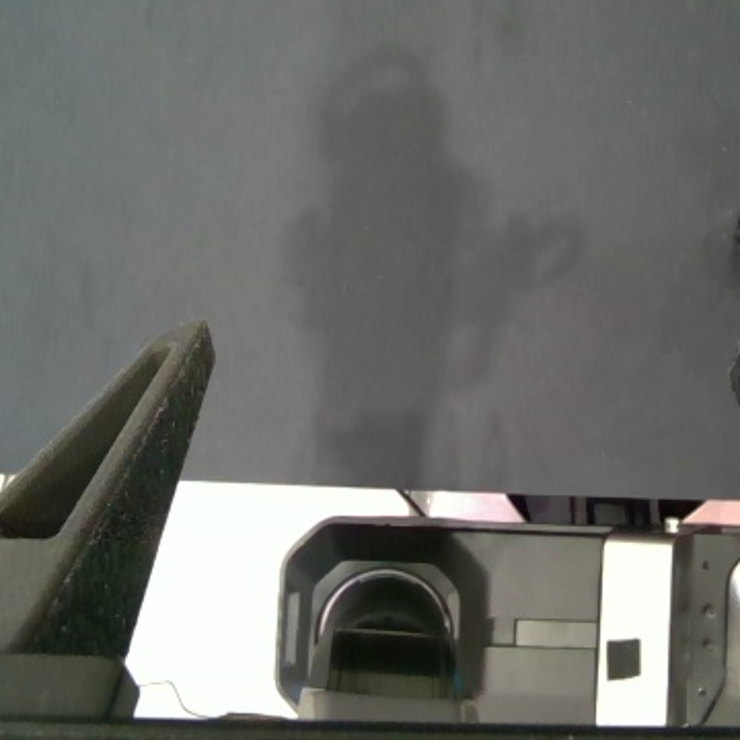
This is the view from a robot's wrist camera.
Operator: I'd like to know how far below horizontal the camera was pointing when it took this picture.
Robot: 67 deg
